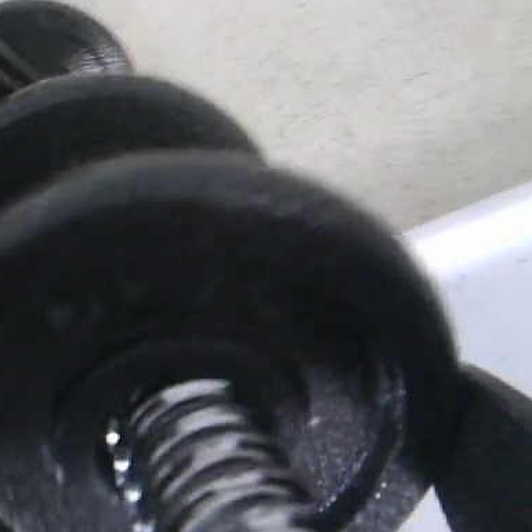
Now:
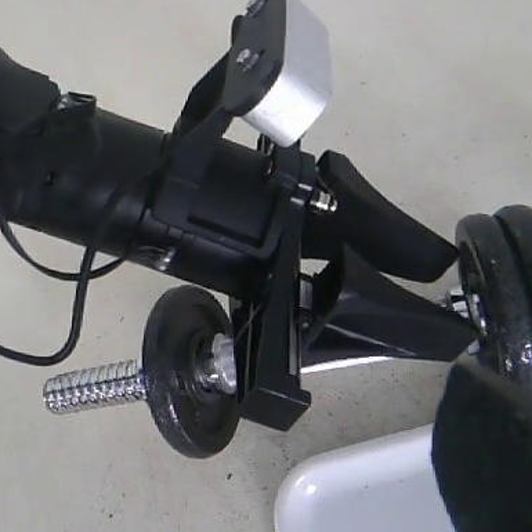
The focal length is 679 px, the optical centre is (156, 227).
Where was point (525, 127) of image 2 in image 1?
out of view
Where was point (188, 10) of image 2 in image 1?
out of view
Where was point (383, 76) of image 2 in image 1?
out of view
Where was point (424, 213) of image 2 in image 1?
out of view
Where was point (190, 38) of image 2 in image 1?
out of view
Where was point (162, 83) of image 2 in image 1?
out of view
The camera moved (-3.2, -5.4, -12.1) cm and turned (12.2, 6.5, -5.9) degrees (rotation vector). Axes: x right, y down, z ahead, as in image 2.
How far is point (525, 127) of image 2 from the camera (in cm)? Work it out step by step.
Same point in image 1: out of view, so can't triangulate
Depth ≈ 39.4 cm
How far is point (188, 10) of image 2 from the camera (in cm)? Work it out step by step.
Same point in image 1: out of view, so can't triangulate
Depth ≈ 56.4 cm
